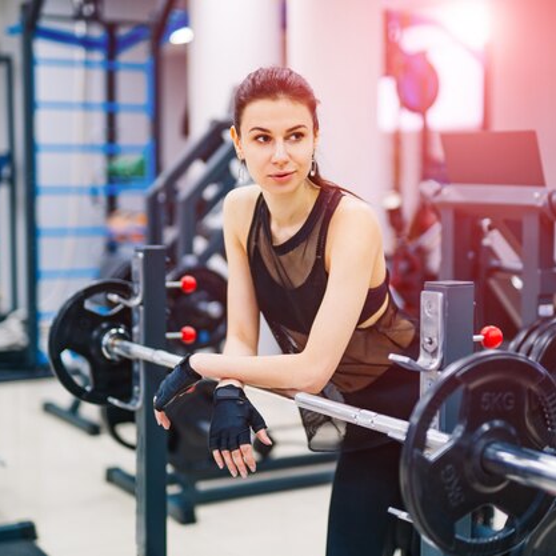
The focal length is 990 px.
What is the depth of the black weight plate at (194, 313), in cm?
444.9
